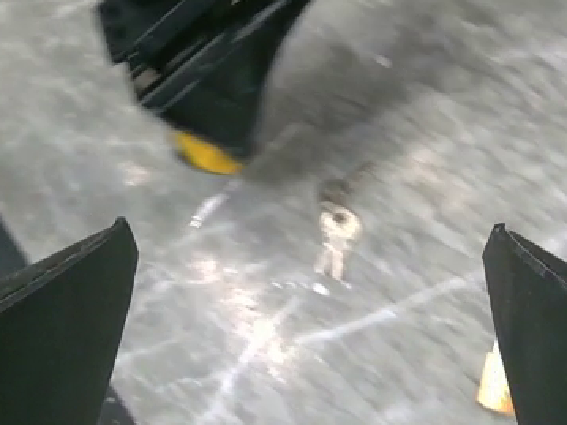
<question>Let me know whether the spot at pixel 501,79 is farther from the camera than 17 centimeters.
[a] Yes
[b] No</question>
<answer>a</answer>
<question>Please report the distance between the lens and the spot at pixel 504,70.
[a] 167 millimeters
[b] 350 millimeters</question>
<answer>b</answer>
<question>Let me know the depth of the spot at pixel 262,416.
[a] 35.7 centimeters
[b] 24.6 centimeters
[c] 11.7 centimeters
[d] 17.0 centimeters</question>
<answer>a</answer>
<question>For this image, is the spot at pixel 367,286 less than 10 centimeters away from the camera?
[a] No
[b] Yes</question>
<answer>a</answer>
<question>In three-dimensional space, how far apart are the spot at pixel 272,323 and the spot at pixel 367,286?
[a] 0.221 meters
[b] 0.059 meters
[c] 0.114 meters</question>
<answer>b</answer>
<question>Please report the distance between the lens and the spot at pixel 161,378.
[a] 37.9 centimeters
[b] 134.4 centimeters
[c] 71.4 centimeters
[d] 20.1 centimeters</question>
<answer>a</answer>
